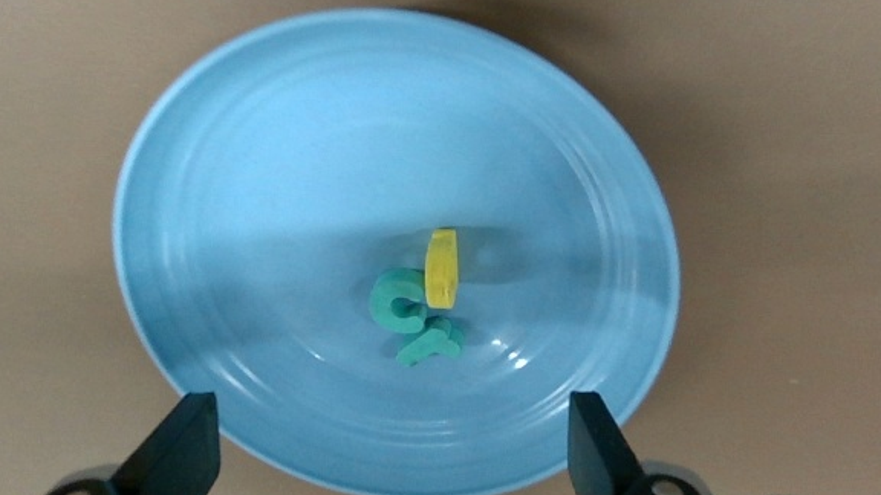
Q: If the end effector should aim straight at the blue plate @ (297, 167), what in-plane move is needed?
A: Left 1.5 inches, then up 2.5 inches.
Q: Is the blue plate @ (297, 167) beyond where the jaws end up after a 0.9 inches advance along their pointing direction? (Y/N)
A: Y.
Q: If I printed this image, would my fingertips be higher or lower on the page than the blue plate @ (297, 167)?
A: Lower.
